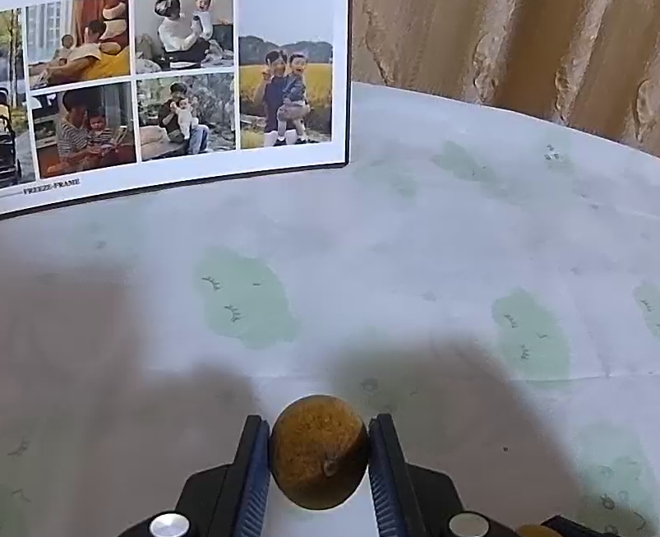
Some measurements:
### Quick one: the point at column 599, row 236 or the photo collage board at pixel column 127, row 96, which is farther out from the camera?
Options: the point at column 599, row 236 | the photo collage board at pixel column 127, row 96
the point at column 599, row 236

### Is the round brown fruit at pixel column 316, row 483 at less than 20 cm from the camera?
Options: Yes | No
Yes

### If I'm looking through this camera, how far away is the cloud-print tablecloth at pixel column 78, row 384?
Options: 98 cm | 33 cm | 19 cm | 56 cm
19 cm

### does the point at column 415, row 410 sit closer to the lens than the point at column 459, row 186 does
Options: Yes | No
Yes

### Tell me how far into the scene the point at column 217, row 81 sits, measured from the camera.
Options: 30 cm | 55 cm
30 cm

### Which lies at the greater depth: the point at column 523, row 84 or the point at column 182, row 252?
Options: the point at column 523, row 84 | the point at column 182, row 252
the point at column 523, row 84

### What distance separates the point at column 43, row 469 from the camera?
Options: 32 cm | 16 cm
16 cm

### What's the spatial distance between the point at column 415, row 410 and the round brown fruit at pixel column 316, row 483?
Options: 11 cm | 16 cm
11 cm

